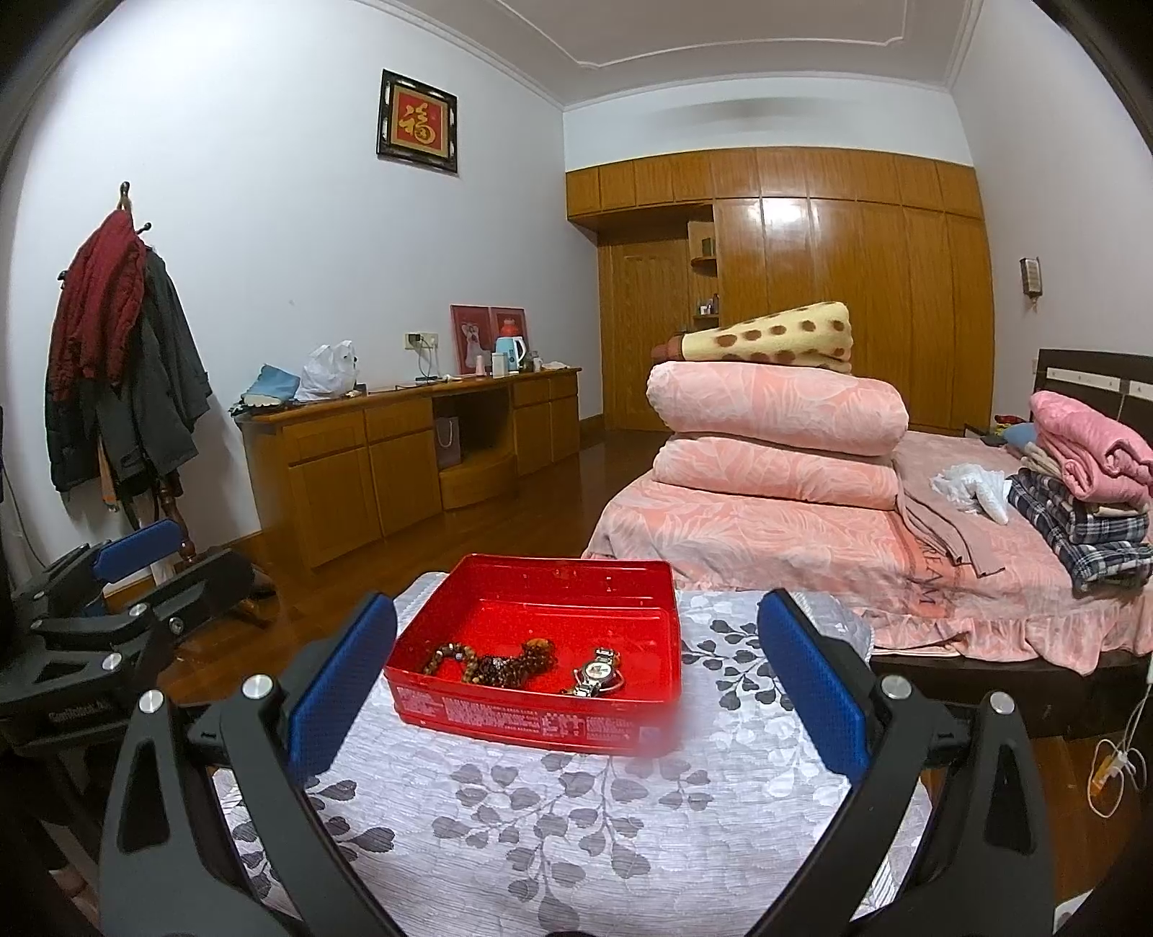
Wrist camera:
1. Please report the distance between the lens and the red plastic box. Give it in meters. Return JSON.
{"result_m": 0.534}
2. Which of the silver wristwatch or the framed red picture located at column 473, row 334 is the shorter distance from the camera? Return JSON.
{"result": "silver wristwatch"}
